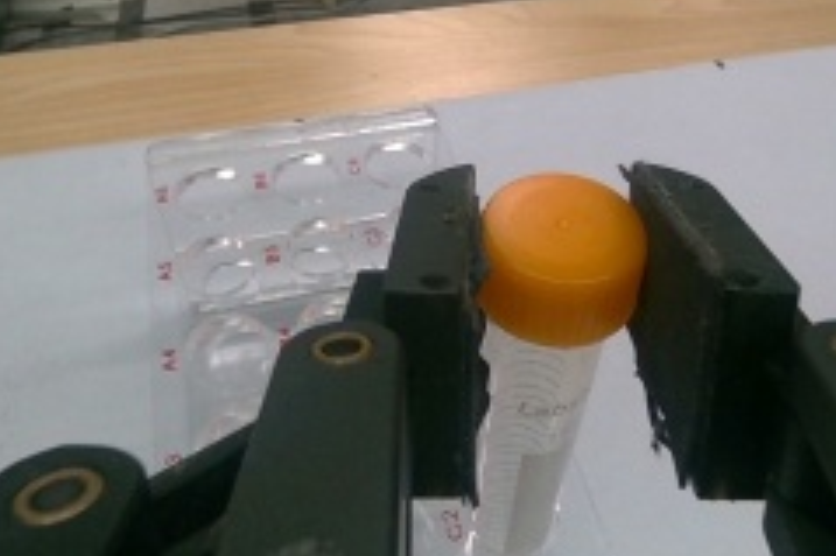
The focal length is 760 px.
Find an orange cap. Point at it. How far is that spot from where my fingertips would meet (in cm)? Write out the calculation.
Where the fingertips would meet: at (539, 270), depth ~ 11.4 cm
Orange cap: at (561, 229), depth ~ 9.8 cm
Ahead = object depth - fingertip depth = 9.8 - 11.4 = -1.6 cm
Right of the fingertips ~ 0.2 cm
Down from the fingertips ~ -0.6 cm
Distance = sqrt(ahead**2 + right**2 + down**2) = sqrt((-1.6)**2 + 0.2**2 + (-0.6)**2) = 1.7 cm
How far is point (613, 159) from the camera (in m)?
0.31
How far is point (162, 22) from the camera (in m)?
1.49
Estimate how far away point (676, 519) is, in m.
0.21
